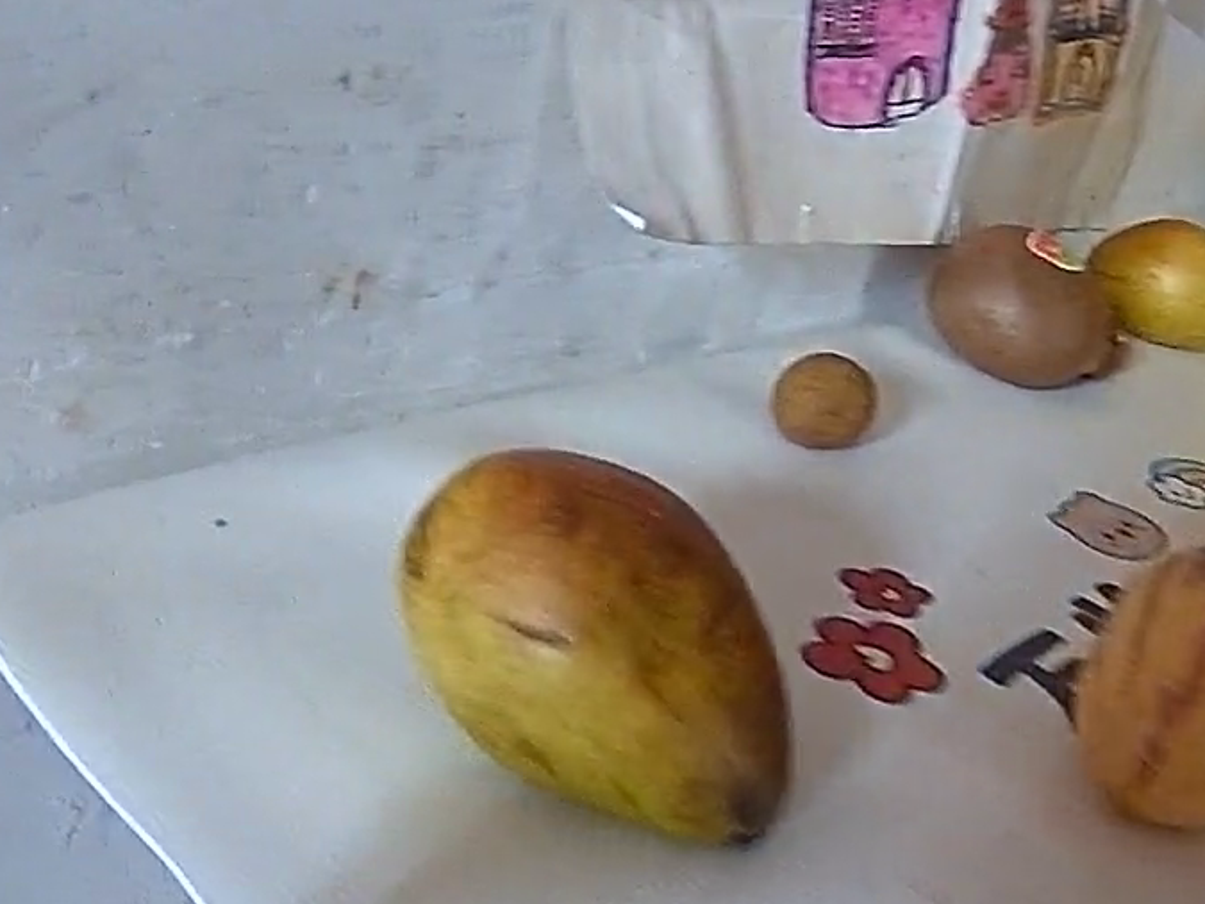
### In a mirror-image copy of this picture, where would the smooth-skinned yellow-green mango be relative to the rough brown kiwi: right or left?
Right

### If the image were rotated 180 degrees in its own plane, which side of the rough brown kiwi would the smooth-skinned yellow-green mango be on, right or left?
Right

